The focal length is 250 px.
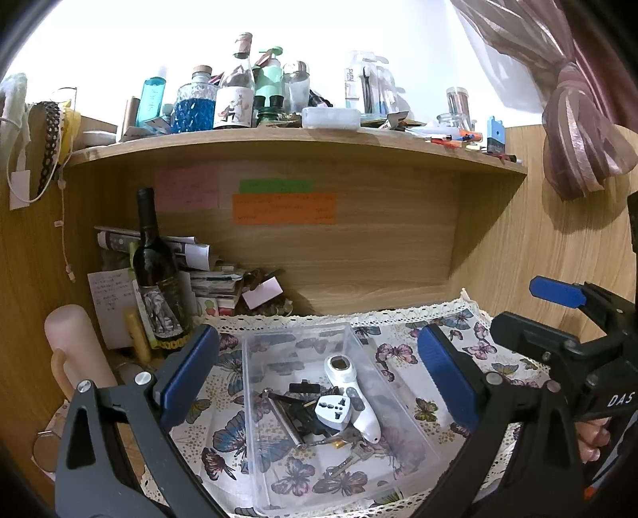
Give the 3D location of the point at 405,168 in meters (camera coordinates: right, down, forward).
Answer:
(0.191, -0.198, 0.493)

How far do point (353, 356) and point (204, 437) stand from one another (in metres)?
0.238

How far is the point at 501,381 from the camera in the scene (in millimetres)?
58

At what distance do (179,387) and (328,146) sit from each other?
294mm

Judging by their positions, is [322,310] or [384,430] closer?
[384,430]

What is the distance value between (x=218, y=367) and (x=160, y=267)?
0.596ft

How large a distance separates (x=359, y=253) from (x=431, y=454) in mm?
428

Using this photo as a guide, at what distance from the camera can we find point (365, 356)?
30.3 cm

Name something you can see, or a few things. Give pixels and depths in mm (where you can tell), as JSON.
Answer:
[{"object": "clear plastic box", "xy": [395, 403]}, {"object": "metal rod", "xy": [285, 422], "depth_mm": 242}, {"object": "dark wine bottle", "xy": [158, 275], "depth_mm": 290}, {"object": "pale pink mug", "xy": [74, 351]}, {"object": "white plug adapter", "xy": [333, 411], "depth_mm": 234}, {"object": "wooden shelf", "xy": [279, 140], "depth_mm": 247}]

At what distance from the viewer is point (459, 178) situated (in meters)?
0.516

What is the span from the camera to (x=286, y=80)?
31.6 cm

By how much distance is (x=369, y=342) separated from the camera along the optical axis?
435 mm

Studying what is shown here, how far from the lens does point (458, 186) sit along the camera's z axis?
522 millimetres

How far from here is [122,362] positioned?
30.8 cm

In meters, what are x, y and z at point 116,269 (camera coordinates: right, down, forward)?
(-0.353, 0.020, 0.318)

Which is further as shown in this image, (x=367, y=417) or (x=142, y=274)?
(x=142, y=274)

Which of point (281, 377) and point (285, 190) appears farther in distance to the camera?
point (285, 190)

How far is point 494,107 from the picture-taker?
0.378 meters
